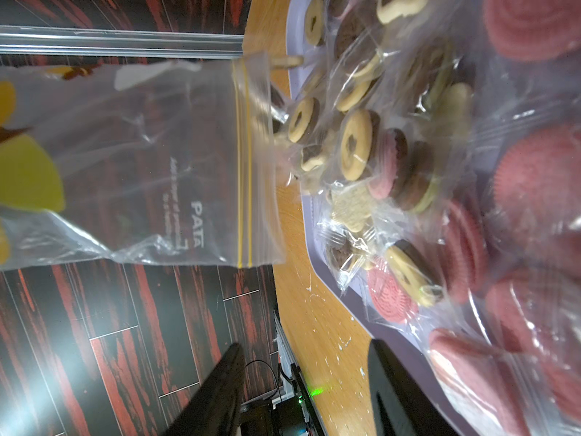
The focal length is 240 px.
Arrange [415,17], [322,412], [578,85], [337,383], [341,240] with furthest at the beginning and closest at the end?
1. [322,412]
2. [337,383]
3. [341,240]
4. [415,17]
5. [578,85]

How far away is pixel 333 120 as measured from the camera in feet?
0.463

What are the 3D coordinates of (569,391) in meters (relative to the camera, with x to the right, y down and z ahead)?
(0.081, 0.047, 0.067)

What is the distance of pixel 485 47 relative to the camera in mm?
80

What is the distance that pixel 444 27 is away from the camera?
89 mm

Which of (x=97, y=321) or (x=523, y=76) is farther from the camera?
(x=97, y=321)

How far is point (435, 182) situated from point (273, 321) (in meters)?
0.826

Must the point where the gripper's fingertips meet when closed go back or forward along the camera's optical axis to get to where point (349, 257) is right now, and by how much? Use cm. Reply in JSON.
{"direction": "forward", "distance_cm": 7.2}

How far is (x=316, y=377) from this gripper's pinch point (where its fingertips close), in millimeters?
408

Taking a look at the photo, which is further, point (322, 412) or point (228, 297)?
point (228, 297)

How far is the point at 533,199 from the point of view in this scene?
7.0 cm

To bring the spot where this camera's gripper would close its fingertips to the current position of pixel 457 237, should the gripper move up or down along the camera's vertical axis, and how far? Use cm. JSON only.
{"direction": "up", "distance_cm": 4.3}

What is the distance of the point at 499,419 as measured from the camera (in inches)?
3.38

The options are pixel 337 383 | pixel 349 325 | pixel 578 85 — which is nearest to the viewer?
pixel 578 85

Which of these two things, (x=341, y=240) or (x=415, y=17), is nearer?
(x=415, y=17)

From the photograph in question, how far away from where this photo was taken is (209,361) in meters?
0.803

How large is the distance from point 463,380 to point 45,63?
867 millimetres

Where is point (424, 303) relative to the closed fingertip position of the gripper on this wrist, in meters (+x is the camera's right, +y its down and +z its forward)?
(0.056, -0.014, 0.013)

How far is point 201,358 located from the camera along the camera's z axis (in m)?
0.792

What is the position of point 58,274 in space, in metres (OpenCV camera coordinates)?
(-0.582, 0.131, 0.639)

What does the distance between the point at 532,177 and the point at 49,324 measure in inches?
37.01

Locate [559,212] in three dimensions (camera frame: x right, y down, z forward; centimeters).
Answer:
(7.5, -0.2, 6.5)

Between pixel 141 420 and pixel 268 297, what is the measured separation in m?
0.509

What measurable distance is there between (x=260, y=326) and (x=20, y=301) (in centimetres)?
61.5

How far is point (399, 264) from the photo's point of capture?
112 mm

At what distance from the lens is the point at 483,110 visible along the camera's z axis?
0.278ft

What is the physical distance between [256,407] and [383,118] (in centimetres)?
58.2
